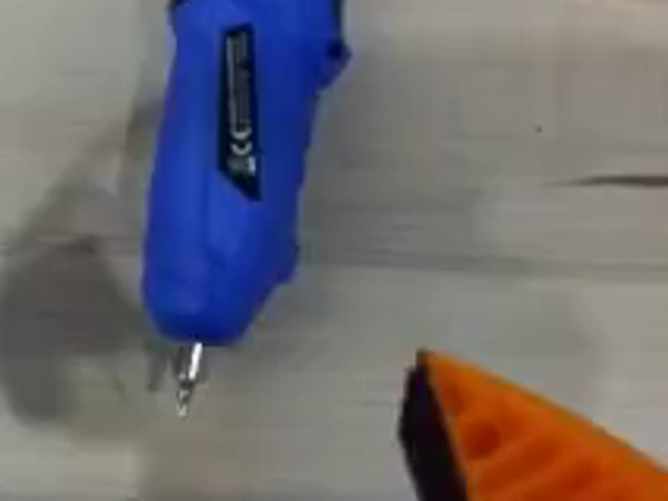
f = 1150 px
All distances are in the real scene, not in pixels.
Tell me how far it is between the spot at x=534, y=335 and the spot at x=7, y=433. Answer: approximately 18.0 cm
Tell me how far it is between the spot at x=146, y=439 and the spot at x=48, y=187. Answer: approximately 9.2 cm
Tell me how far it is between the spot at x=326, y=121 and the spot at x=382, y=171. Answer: approximately 2.5 cm
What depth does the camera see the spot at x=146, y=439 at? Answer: approximately 38.6 cm
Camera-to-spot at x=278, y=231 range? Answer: approximately 35.1 cm
